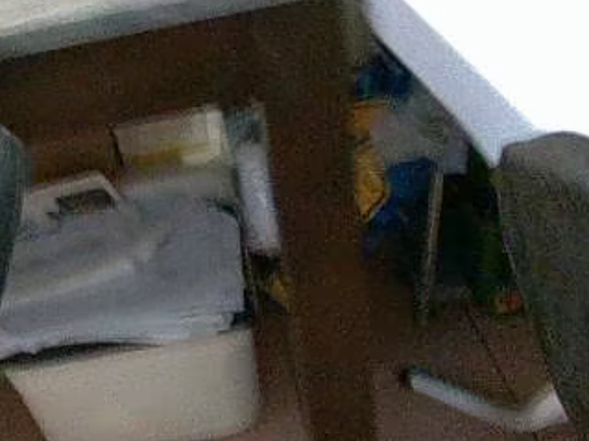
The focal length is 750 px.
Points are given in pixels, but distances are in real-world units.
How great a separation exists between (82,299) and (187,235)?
0.16 meters

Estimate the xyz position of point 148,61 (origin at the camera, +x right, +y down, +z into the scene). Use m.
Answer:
(-0.093, -0.101, 0.461)

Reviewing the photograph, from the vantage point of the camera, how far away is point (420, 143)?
2.801ft

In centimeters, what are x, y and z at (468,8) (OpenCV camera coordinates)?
(8.1, -10.1, 35.6)

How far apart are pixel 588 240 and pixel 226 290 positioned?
2.679 feet

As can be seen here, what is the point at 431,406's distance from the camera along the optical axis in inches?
40.98

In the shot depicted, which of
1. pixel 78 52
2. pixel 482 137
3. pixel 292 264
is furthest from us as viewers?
pixel 292 264

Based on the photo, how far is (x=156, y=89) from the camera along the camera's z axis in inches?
18.91

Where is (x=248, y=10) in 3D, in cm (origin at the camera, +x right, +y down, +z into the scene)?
(-2.8, -12.7, 43.9)

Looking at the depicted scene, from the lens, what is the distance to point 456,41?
0.34 metres

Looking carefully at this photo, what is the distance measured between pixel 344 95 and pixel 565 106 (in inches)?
9.89

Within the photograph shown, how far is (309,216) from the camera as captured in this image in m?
0.57

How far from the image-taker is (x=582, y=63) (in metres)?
0.30

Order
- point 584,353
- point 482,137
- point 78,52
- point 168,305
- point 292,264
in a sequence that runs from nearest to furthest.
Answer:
point 584,353, point 482,137, point 78,52, point 292,264, point 168,305

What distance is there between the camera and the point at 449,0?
365 millimetres

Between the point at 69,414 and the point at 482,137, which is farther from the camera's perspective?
the point at 69,414

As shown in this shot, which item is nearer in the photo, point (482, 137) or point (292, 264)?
point (482, 137)

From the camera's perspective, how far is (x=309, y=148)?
535mm

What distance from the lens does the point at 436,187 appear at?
926 mm

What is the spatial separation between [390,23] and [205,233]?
0.59 m

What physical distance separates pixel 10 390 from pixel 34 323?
1.051ft

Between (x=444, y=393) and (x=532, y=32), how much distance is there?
2.396 feet

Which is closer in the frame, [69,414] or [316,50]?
[316,50]
